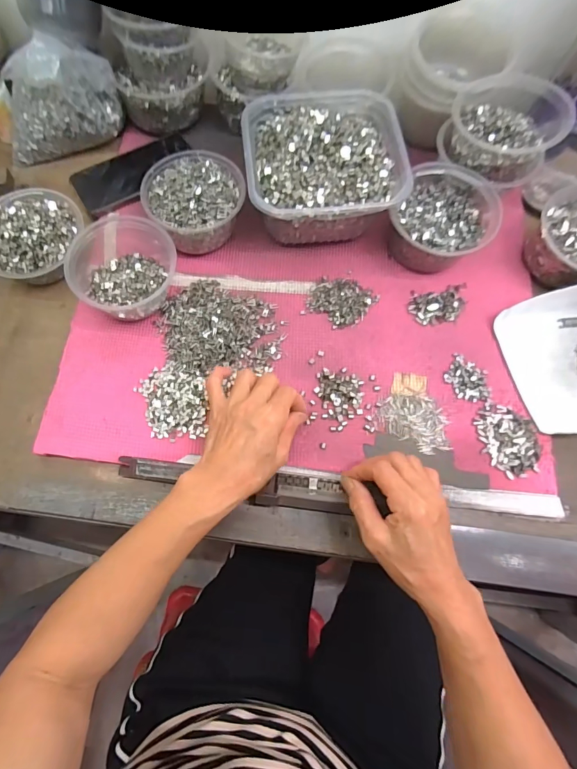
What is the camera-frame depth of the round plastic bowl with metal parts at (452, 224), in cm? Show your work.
Edge pixels: (388, 217), (502, 217)
True size across the line of sight ~ 12.9 cm
Size in pixels = 502 - 388 = 114 px
Focal length ~ 390 px
Distance from the camera = focal length * true size / size in pixels = 390 * 12.9 / 114 = 44.1 cm
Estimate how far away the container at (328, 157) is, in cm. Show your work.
Edge pixels: (244, 167), (411, 167)
True size across the line of sight ~ 19.9 cm
Size in pixels = 411 - 244 = 167 px
Distance from the camera = focal length * true size / size in pixels = 390 * 19.9 / 167 = 46.5 cm
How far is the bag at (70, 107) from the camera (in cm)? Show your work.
Edge pixels: (34, 31), (33, 165)
True size across the line of sight ~ 16.9 cm
Size in pixels = sqrt((34 - 33)**2 + (165 - 31)**2) = 134 px
Distance from the camera = focal length * true size / size in pixels = 390 * 16.9 / 134 = 49.2 cm
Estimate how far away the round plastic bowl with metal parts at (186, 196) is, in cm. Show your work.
Edge pixels: (139, 195), (246, 195)
True size across the line of sight ~ 12.6 cm
Size in pixels = 246 - 139 = 107 px
Distance from the camera = focal length * true size / size in pixels = 390 * 12.6 / 107 = 45.9 cm
